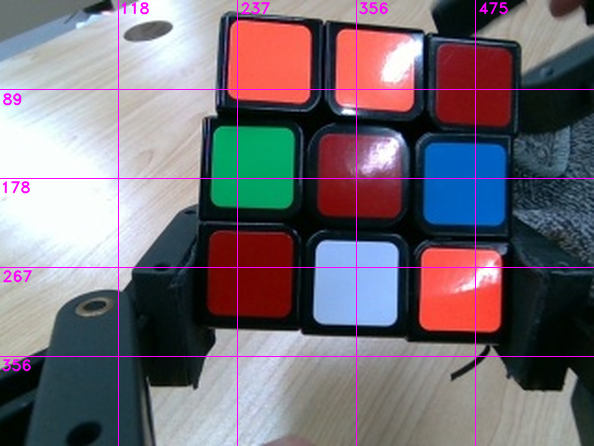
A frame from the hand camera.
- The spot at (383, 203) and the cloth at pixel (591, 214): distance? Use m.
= 0.167
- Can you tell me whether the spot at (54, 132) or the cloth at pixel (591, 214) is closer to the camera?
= cloth at pixel (591, 214)
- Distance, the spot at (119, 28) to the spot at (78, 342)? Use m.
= 0.440
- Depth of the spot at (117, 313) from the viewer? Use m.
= 0.068
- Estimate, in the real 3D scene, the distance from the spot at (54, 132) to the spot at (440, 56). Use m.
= 0.292
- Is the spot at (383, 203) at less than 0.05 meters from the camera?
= No.
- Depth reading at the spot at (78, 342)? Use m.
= 0.061
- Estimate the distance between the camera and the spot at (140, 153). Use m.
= 0.261
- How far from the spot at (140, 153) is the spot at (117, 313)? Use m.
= 0.215
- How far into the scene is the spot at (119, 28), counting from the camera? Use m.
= 0.412
